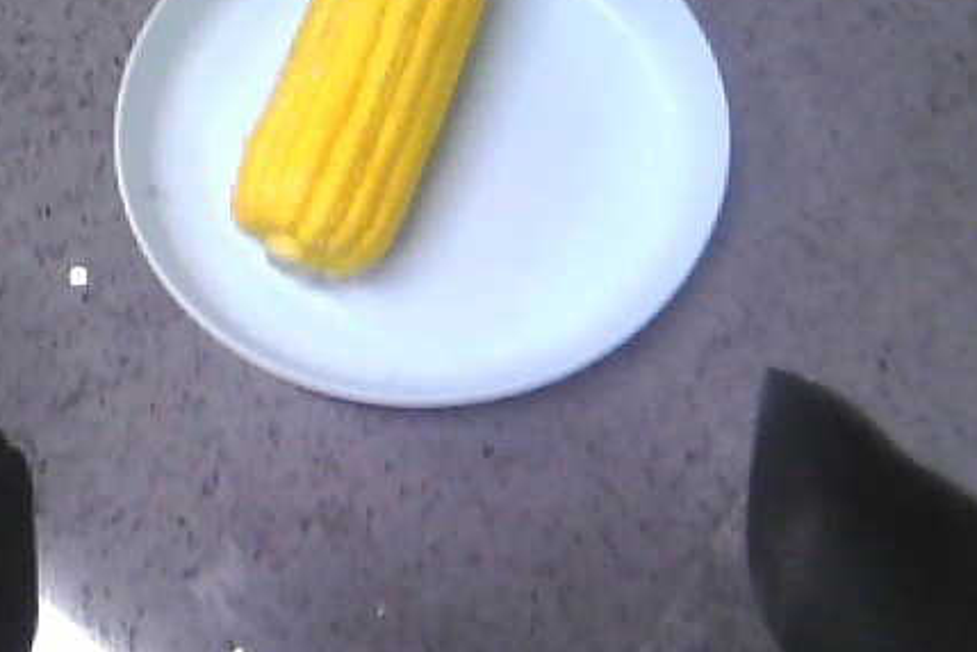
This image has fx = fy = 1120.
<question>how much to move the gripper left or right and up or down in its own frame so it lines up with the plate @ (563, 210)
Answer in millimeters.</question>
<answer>Shift 53 millimeters right and 55 millimeters down.</answer>
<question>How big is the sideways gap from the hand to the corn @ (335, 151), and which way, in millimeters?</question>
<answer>16 millimeters left, more or less.</answer>
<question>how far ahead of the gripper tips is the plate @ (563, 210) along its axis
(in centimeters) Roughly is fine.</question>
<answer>22 centimeters in the pointing direction.</answer>
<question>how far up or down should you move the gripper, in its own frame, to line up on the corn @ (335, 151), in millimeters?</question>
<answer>Shift 24 millimeters down.</answer>
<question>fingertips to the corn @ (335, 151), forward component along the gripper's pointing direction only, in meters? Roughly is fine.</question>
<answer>0.19 meters or so.</answer>
